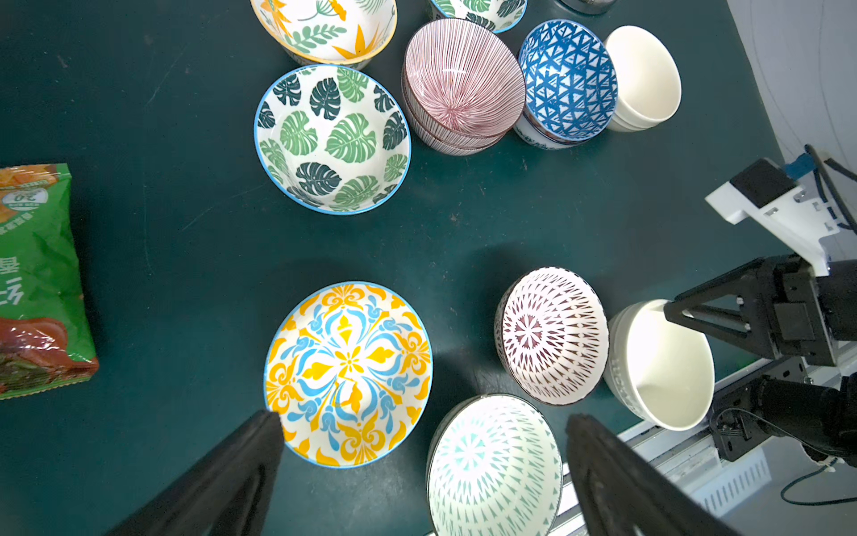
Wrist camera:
- I want to know the distance between the gripper fingertips and the yellow floral bowl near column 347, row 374. Roughly is fine.
- About 177 mm
